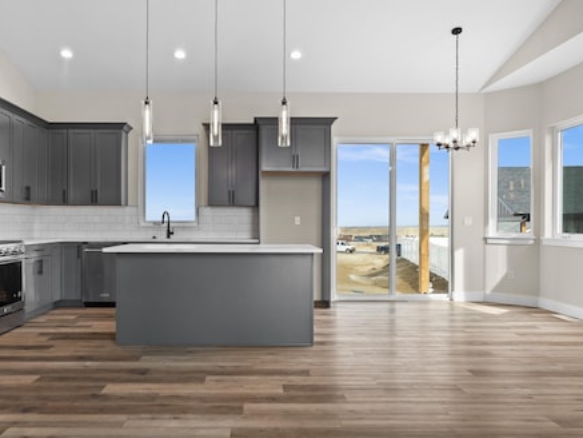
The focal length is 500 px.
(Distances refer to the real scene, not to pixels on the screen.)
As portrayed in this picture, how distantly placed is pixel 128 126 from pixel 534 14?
17.3ft

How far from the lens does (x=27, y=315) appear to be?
5.66 m

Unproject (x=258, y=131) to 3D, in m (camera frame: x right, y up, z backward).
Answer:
(-0.48, 1.21, -7.03)

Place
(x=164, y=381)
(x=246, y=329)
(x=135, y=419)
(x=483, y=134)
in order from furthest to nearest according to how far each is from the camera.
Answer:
(x=483, y=134) → (x=246, y=329) → (x=164, y=381) → (x=135, y=419)

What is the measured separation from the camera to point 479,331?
17.9ft

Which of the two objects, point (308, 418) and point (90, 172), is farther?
point (90, 172)

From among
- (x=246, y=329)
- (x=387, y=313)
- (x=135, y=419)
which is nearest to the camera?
(x=135, y=419)

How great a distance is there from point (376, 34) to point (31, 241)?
16.6ft

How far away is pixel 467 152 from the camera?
7615 mm

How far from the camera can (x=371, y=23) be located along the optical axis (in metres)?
6.16

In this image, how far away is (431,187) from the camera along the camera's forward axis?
25.2 feet

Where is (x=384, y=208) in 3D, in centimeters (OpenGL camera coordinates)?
(136, 14, -758)

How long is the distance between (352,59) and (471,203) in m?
2.73

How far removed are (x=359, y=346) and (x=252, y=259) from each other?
4.17 feet

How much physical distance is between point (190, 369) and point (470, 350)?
251 cm

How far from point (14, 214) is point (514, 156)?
22.9 feet

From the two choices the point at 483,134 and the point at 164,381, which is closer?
the point at 164,381

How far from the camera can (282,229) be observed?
7428 millimetres

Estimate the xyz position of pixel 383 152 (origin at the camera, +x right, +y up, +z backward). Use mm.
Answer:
(1348, 976, -7644)

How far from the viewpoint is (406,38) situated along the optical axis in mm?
6453

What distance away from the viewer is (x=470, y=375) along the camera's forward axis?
3.85 meters

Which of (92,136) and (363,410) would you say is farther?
(92,136)

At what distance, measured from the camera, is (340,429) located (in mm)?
2765
